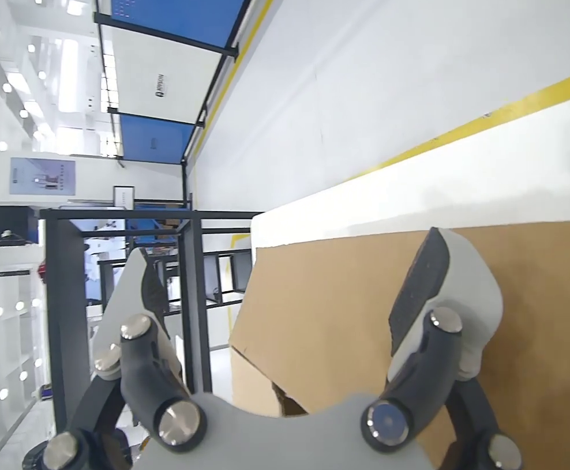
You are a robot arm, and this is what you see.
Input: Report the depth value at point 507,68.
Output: 29.0 in
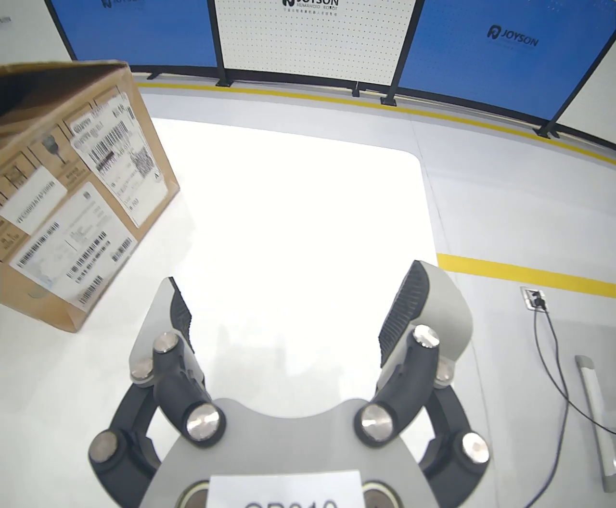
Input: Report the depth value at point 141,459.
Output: 2.4 in
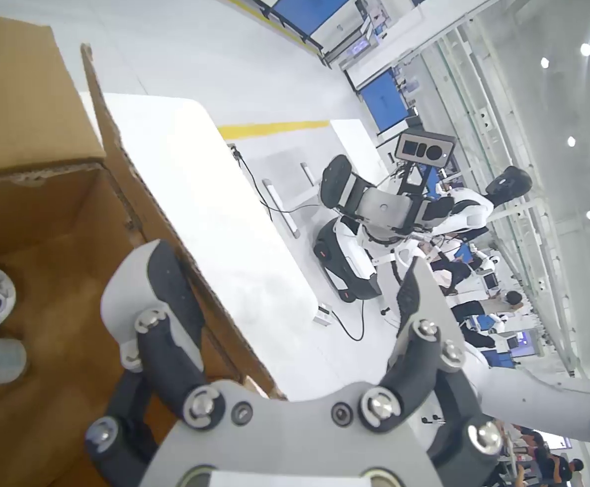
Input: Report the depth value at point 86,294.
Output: 10.2 in
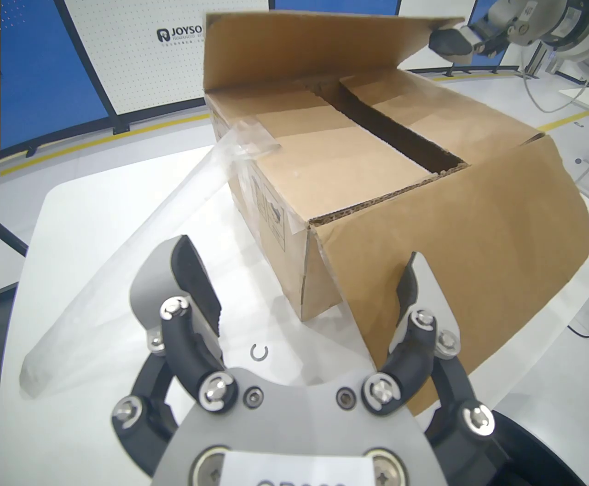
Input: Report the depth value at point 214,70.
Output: 8.5 in
